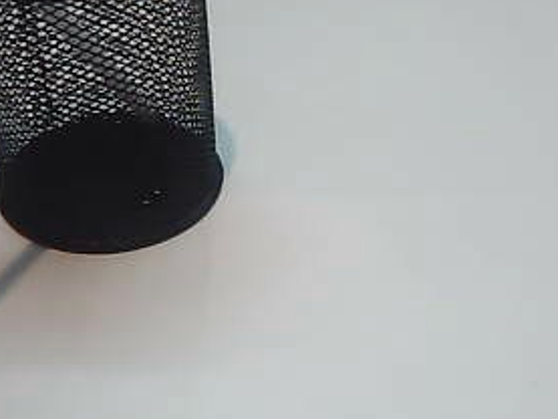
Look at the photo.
In this image, which is closer: point (258, 93) or point (377, 405)? Tell me briefly.
Point (377, 405), it seems.
Please determine whether point (61, 65) is closer to the camera than point (383, 228). Return a boolean.
true
Give me the depth of point (281, 162). Round it. Tell me briefly.
36 cm.
Are the camera and point (289, 5) separated by more than 22 cm? Return a boolean.
true
what depth is point (33, 274) at
Round it. Tell me briefly.
That's 31 cm.
